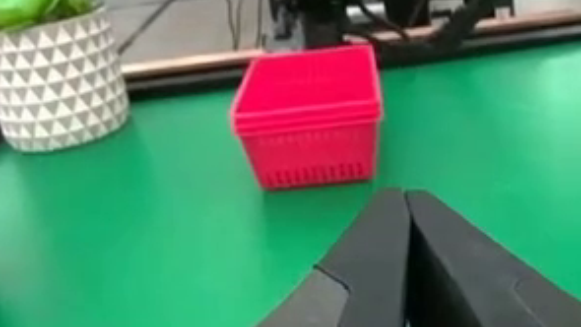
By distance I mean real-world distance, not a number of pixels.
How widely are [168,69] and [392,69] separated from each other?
0.29 m

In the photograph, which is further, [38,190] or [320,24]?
[320,24]

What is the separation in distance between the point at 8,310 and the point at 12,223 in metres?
0.13

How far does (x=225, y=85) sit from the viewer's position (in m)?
0.76

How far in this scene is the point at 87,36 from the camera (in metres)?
0.64

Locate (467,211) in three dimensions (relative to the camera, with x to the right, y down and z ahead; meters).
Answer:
(0.122, 0.033, 0.433)

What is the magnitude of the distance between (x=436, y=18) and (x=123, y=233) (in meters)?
0.71

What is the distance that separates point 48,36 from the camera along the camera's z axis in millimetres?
614

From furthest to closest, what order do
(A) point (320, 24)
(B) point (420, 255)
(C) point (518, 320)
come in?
(A) point (320, 24), (B) point (420, 255), (C) point (518, 320)

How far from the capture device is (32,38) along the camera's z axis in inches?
24.02

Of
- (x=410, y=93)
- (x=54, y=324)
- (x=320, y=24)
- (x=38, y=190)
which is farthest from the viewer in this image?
(x=320, y=24)

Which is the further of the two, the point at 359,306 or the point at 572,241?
the point at 572,241

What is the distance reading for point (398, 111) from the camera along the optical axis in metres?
0.62

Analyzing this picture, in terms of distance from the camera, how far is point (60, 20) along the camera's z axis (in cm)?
63.8

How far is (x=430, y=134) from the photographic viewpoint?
55.8cm

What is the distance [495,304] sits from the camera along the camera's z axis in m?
0.07

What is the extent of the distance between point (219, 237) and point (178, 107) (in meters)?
0.30

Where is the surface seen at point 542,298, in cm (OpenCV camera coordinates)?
(2.7, 1.4, 6.6)

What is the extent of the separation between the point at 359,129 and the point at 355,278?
1.317ft

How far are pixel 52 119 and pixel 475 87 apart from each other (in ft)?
1.39

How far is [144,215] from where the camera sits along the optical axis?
50.7 centimetres

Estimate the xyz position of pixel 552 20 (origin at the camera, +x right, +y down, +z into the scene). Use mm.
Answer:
(328, -178, 760)

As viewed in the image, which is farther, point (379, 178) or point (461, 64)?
point (461, 64)
